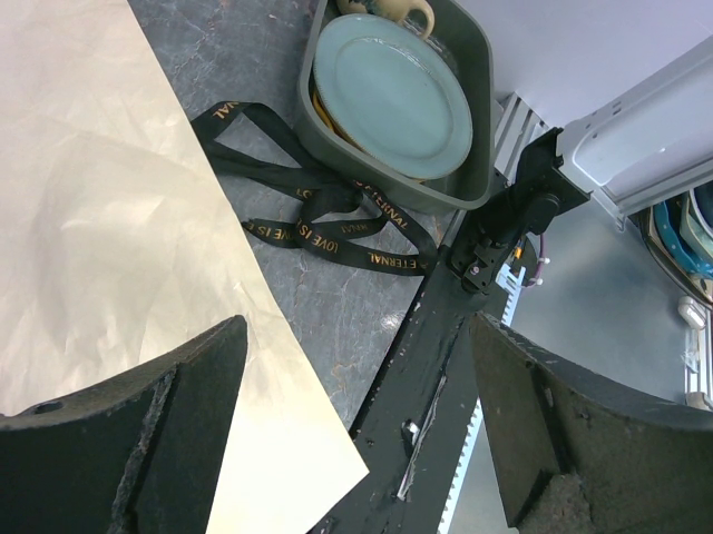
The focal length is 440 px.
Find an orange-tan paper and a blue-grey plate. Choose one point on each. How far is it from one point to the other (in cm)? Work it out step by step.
Orange-tan paper: at (127, 256), depth ≈ 34.2 cm
Blue-grey plate: at (387, 88), depth ≈ 52.2 cm
Offset in the image plane ≈ 29.8 cm
Depth offset = 52.2 - 34.2 = 18.0 cm
Distance = √(offset in the image plane² + depth offset²) = √(29.8² + 18.0²) = 34.8 cm
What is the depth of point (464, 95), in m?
0.57
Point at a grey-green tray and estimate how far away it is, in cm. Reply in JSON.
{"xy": [459, 39], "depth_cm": 65.0}
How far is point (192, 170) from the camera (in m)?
0.38
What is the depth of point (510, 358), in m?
0.11
